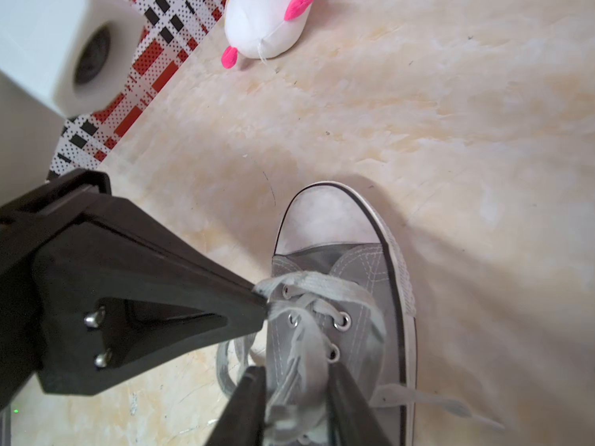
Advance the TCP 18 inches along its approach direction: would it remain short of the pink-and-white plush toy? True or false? false
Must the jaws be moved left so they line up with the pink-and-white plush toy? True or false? true
